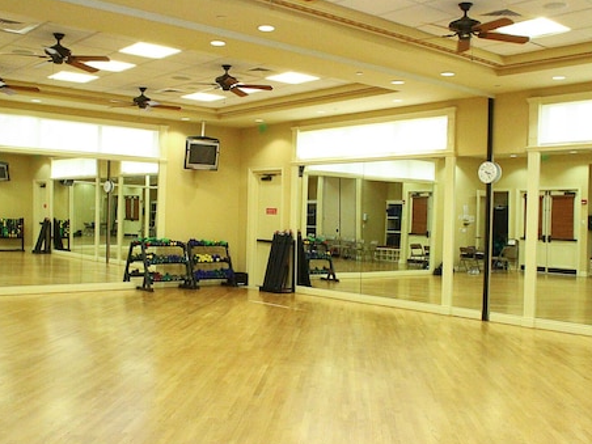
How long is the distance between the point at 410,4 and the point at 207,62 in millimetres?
3209

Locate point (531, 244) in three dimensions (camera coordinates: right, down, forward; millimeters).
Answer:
(3155, 298, 8771)

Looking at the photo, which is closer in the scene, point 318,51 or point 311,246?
point 318,51

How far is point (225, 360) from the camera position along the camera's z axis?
633 centimetres

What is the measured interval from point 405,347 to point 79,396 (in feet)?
11.8

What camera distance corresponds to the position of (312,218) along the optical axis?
11.9 meters

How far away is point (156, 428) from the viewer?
14.3ft

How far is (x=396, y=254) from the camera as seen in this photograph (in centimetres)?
1075

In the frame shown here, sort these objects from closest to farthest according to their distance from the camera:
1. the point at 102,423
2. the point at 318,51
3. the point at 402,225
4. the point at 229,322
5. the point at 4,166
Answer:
the point at 102,423 → the point at 318,51 → the point at 229,322 → the point at 402,225 → the point at 4,166

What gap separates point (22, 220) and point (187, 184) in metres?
4.45

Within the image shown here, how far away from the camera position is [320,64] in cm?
763

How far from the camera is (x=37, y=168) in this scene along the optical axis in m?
12.8

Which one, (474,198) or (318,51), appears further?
(474,198)

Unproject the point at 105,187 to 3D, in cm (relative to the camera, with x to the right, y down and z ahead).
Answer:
(-399, -71, 1360)

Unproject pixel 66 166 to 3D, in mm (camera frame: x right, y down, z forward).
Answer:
(-4639, -1111, 13095)

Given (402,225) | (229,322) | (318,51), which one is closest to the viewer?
(318,51)

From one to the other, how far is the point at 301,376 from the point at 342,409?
0.96 m

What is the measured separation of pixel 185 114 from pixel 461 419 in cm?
849

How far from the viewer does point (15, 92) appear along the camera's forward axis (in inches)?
369

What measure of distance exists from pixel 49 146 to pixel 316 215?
189 inches

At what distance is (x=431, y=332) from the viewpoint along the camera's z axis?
26.8 feet

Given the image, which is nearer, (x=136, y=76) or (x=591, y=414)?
(x=591, y=414)

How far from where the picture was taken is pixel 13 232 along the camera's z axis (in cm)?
1433
